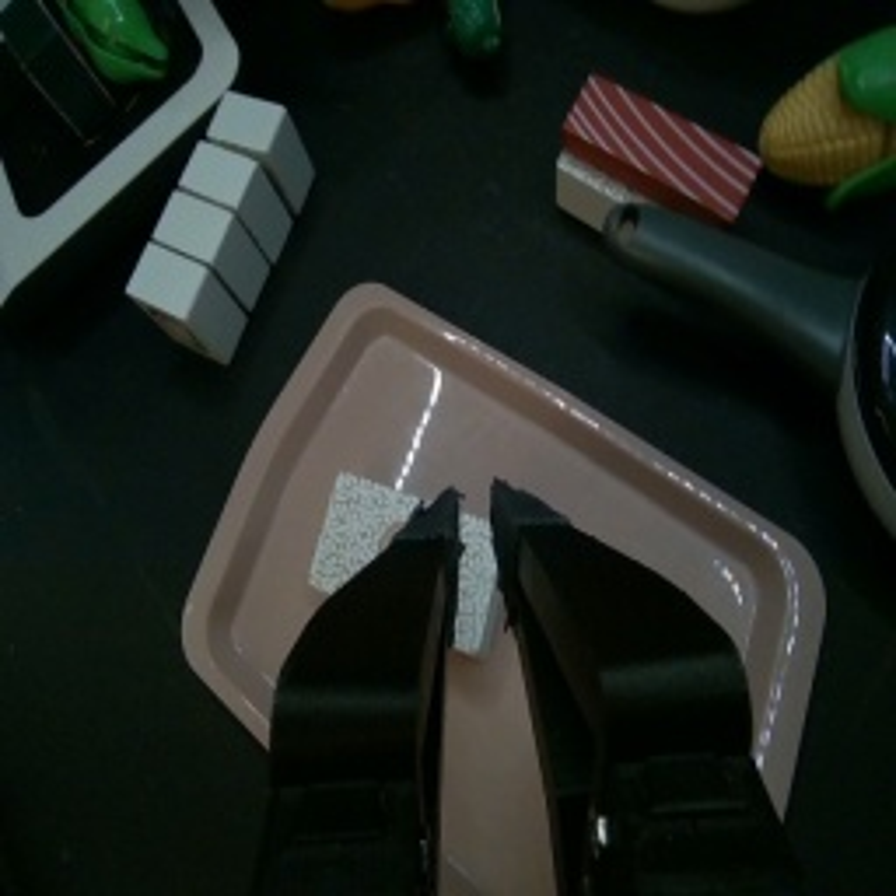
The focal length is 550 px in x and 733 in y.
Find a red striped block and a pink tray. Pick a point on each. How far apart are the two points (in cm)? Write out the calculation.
Red striped block: pixel (670, 159), depth ≈ 21.9 cm
Pink tray: pixel (390, 393), depth ≈ 24.9 cm
Gap across the image ≈ 13.4 cm
Depth gap = 24.9 - 21.9 = 3.0 cm
Total distance = √(gap across the image² + depth gap²) = √(13.4² + 3.0²) = 13.7 cm
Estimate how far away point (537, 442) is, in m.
0.23
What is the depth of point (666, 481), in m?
0.21
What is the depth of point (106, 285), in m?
0.30
